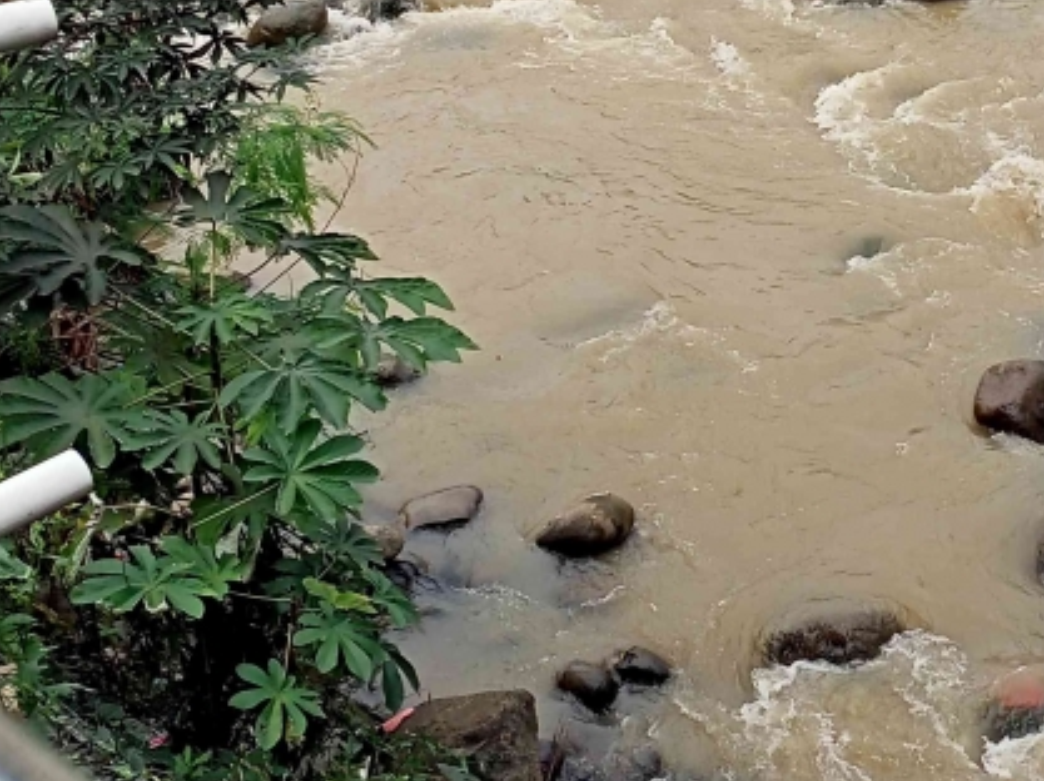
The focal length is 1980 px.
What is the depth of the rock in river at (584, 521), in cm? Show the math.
Edge pixels: (548, 552), (630, 504)
Actual size: about 30.8 cm
Apparent size = sqrt((630 - 548)^2 + (552 - 504)^2) = 95 px
Distance = focal length * actual size / apparent size = 1980 * 30.8 / 95 = 641.9 cm
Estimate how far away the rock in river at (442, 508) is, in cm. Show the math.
Edge pixels: (401, 518), (483, 500)
Actual size: about 28.0 cm
Apparent size = sqrt((483 - 401)^2 + (518 - 500)^2) = 84 px
Distance = focal length * actual size / apparent size = 1980 * 28.0 / 84 = 660.0 cm
